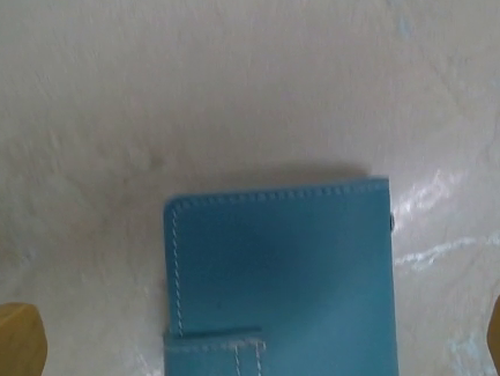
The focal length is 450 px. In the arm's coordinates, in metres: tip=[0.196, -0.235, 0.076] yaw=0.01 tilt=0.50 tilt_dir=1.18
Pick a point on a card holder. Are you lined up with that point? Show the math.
Card holder: pixel (285, 284)
Going straight down, the gripper lands at: (232, 269)
Offset right in the picture ≈ 0.017 m
Offset up in the picture ≈ -0.005 m
Picture right, in the arm's axes = (cos(yaw), sin(yaw)) = (cos(0.01), sin(0.01)) = (1.000, 0.010)
Picture up, in the arm's axes = (-sin(yaw), cos(yaw)) = (-0.010, 1.000)
Move = offset right × picture right + offset up × picture up = 0.017 × (1.000, 0.010) + (-0.005) × (-0.010, 1.000) = (0.017, -0.005) m
Target = tip + move = (0.196, -0.235) + (0.017, -0.005) = (0.213, -0.240) m
Distance to move = √(0.017² + (-0.005)²) = 0.018 m
Lined up (within 0.02 m)? 0.018 < 0.02, so yes
